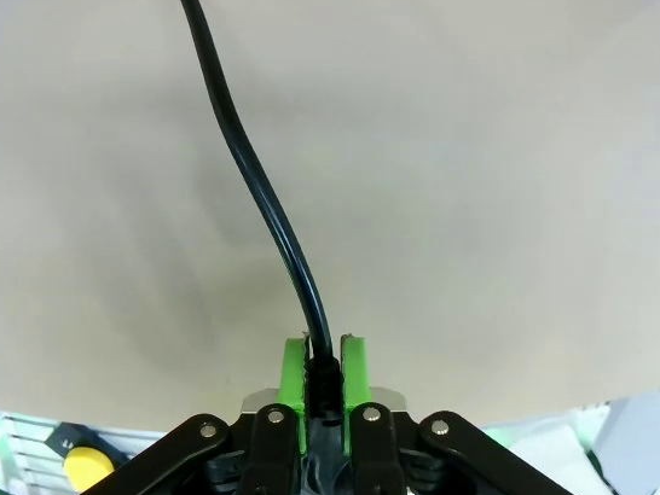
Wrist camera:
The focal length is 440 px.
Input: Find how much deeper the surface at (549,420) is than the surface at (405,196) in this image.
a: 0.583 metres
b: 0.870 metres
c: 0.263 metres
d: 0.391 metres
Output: c
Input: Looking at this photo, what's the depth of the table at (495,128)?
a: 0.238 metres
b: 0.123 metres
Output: a
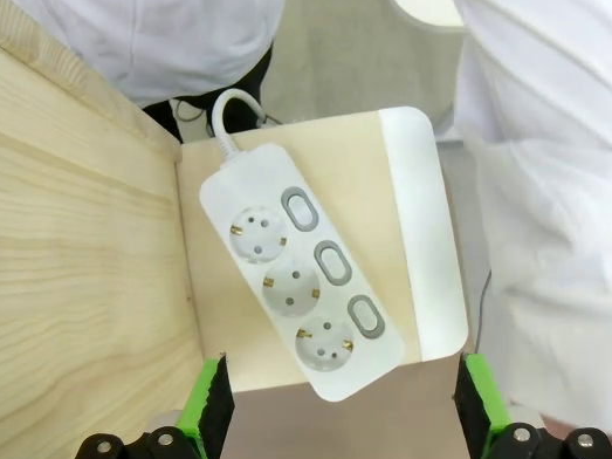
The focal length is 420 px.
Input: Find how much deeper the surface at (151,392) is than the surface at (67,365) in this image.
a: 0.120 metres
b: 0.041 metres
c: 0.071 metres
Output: c
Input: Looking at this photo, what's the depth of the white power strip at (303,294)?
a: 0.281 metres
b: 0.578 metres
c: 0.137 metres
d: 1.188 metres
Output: a
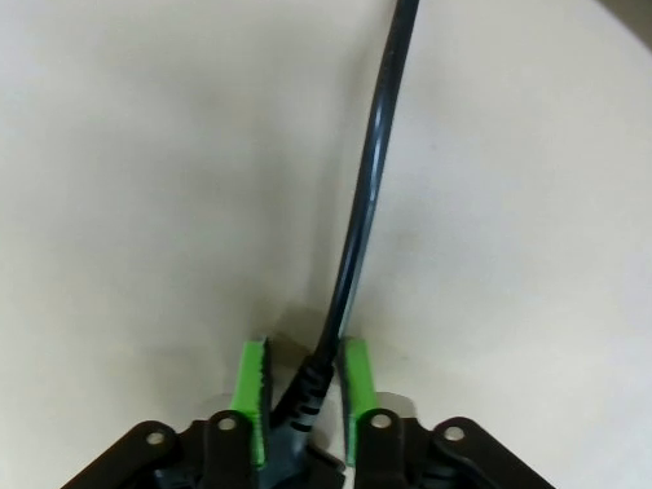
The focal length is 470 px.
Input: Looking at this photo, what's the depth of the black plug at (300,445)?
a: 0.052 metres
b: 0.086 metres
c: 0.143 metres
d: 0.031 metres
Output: c
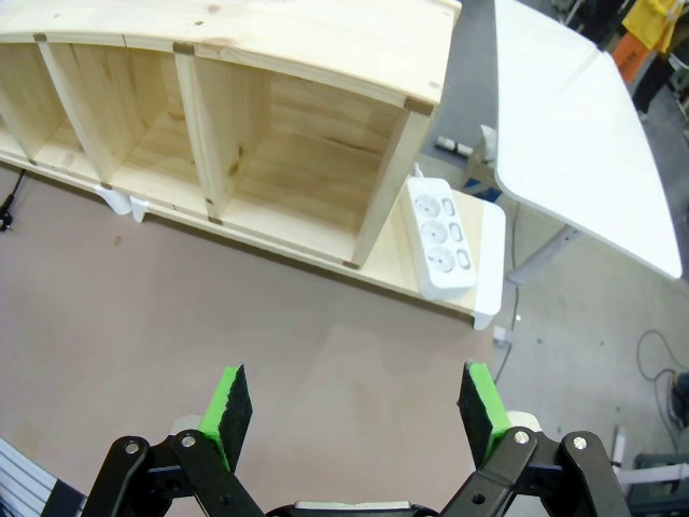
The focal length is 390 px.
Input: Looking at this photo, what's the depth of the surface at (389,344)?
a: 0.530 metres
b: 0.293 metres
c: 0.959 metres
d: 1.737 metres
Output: a
